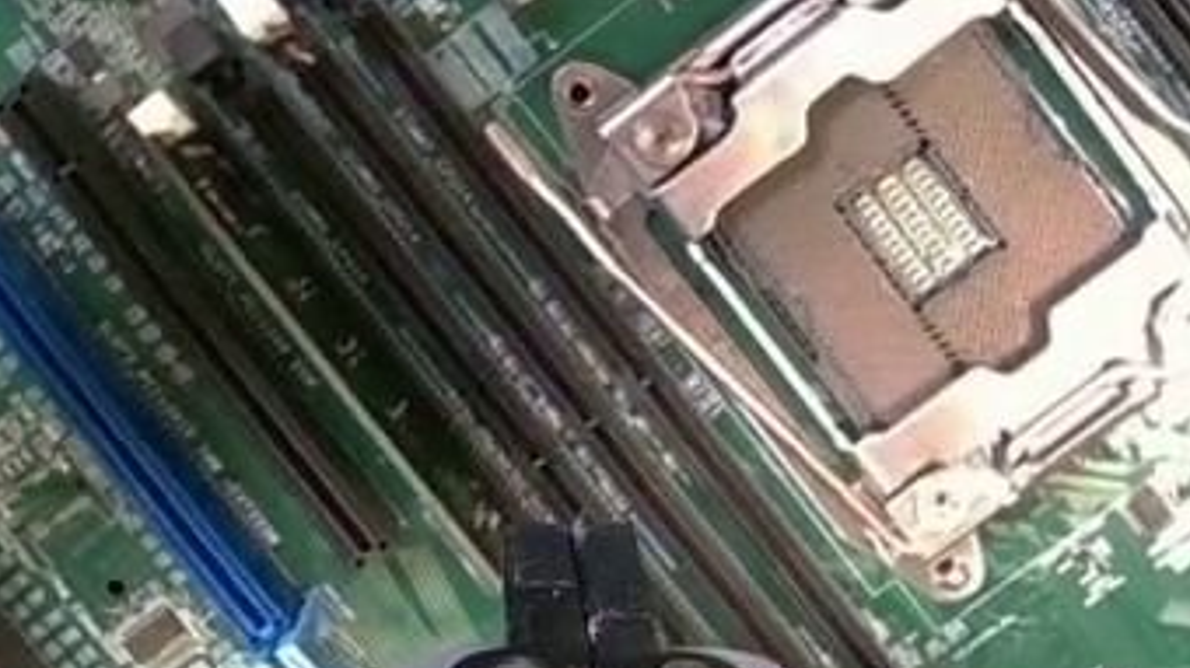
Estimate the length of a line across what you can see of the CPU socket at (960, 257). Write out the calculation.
Real span ≈ 8.3 cm
Opposite edges: (750, 9), (1107, 431)
Span in the image = sqrt((1107 - 750)^2 + (431 - 9)^2) = 553 px
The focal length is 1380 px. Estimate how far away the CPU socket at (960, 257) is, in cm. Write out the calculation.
Depth = focal length * real span / span in the image = 1380 * 8.3 / 553 = 20.7 cm
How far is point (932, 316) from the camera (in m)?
0.208
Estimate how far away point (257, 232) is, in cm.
20.2
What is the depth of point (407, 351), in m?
0.213
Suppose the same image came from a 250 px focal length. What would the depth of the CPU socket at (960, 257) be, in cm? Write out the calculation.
Depth = focal length * real span / span in the image = 250 * 8.3 / 553 = 3.8 cm
